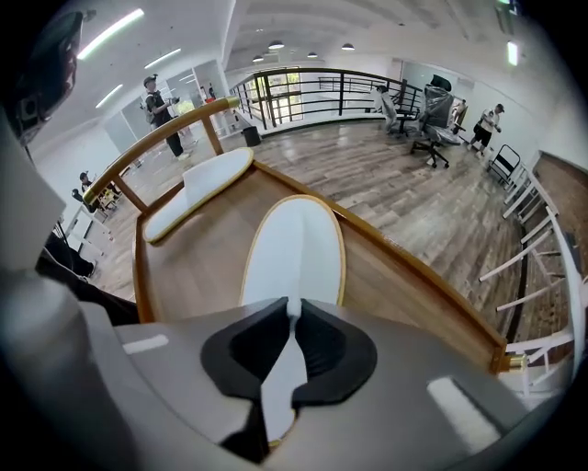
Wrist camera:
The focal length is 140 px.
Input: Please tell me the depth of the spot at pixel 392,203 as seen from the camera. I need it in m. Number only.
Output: 1.024
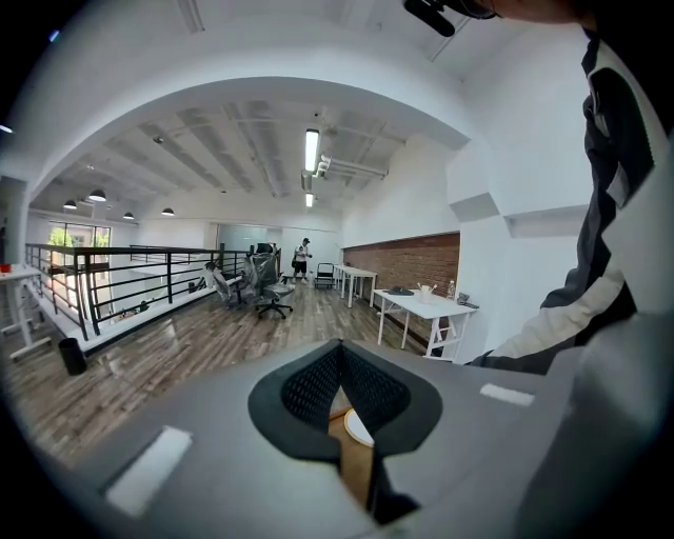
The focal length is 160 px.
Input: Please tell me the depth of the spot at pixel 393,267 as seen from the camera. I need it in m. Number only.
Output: 2.734
